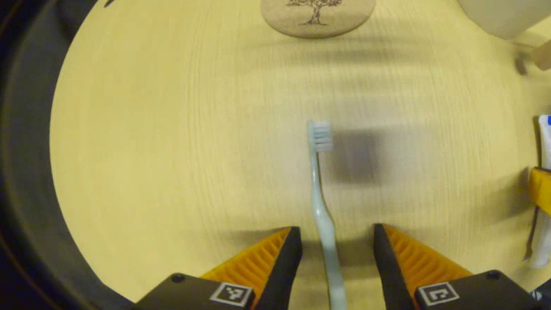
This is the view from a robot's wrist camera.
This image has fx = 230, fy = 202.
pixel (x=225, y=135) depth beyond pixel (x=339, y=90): 0.9 in
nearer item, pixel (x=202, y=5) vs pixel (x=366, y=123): pixel (x=366, y=123)
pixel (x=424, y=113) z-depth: 5.1 in
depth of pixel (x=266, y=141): 6.3 in
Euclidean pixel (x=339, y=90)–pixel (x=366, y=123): 1.3 in
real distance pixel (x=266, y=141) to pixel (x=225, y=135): 1.3 in
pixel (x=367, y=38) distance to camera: 5.5 in
